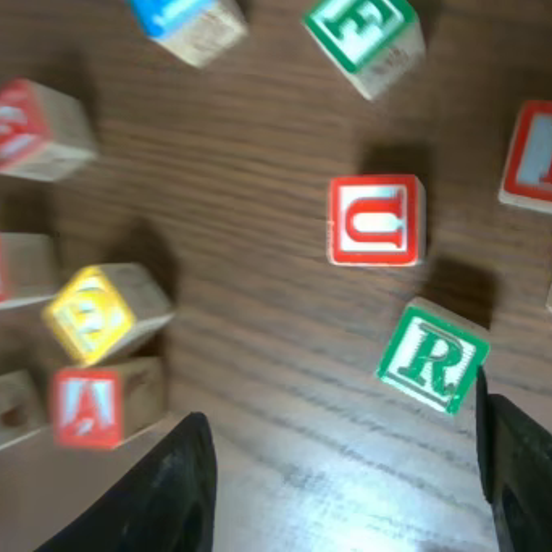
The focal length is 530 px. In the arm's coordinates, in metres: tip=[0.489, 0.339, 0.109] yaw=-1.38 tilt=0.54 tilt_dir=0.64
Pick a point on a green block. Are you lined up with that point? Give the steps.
Green block: pixel (439, 347)
Spot straight below the gripper: (394, 376)
Offset right in the image ≈ 0.015 m
Offset up in the image ≈ 0.010 m
Image right, in the arm's axes = (cos(yaw), sin(yaw)) = (cos(-1.38), sin(-1.38)) = (0.190, -0.982)
Image up, in the arm's axes = (-sin(yaw), cos(yaw)) = (0.982, 0.190)
Move = offset right × image right + offset up × image up = 0.015 × (0.190, -0.982) + 0.010 × (0.982, 0.190) = (0.013, -0.013) m
New position = tip + move = (0.489, 0.339) + (0.013, -0.013) = (0.502, 0.326) m
Length of the move = √(0.013² + (-0.013)²) = 0.018 m
Lined up (within 0.02 m)? 0.018 < 0.02, so yes
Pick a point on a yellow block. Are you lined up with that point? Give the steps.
Yellow block: pixel (87, 317)
Spot straight below the gripper: (394, 376)
Offset right in the image ≈ -0.121 m
Offset up in the image ≈ 0.017 m
Image right, in the arm's axes = (cos(yaw), sin(yaw)) = (cos(-1.38), sin(-1.38)) = (0.190, -0.982)
Image up, in the arm's axes = (-sin(yaw), cos(yaw)) = (0.982, 0.190)
Move = offset right × image right + offset up × image up = -0.121 × (0.190, -0.982) + 0.017 × (0.982, 0.190) = (-0.006, 0.122) m
New position = tip + move = (0.489, 0.339) + (-0.006, 0.122) = (0.483, 0.461) m
Length of the move = √((-0.006)² + 0.122²) = 0.122 m
Lined up (within 0.02 m)? 0.122 ≥ 0.02, so no
